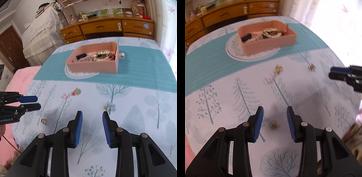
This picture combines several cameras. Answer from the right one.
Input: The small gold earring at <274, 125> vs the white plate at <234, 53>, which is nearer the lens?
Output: small gold earring
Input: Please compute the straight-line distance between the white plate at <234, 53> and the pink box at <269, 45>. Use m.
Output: 0.115
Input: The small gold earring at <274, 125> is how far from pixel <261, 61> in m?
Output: 0.169
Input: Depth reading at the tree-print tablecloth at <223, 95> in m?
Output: 0.177
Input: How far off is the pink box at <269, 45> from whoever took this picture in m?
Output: 0.225
